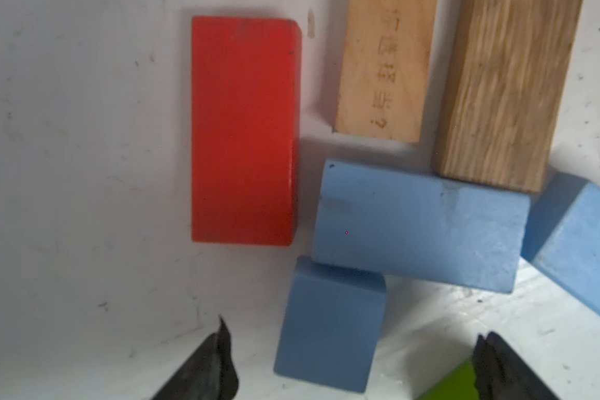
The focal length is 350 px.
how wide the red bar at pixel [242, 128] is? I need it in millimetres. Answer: 31 millimetres.
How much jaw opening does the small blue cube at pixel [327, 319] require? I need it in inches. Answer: 1.2 inches.
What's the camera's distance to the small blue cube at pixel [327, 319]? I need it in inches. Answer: 4.1 inches.
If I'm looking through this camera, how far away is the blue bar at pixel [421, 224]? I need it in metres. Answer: 0.102 metres.
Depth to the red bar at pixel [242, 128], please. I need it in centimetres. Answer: 9.9 centimetres.
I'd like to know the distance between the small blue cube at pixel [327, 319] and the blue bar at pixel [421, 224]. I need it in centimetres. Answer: 3.9 centimetres.
